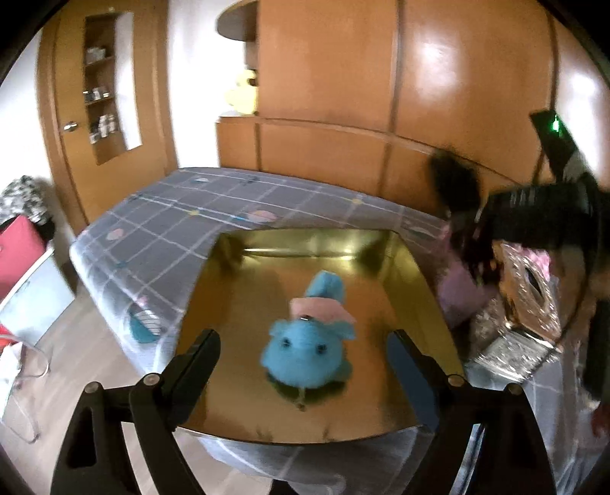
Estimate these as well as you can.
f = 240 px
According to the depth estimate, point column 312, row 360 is 19.8 cm from the camera.
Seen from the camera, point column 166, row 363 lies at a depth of 23.8 cm.
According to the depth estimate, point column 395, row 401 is 21.1 cm from the camera.
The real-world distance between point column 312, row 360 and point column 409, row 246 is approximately 31.2 cm.
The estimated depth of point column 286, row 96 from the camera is 53.2 cm.
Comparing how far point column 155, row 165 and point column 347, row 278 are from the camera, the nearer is point column 347, row 278.
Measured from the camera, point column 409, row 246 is 41.1 cm away.
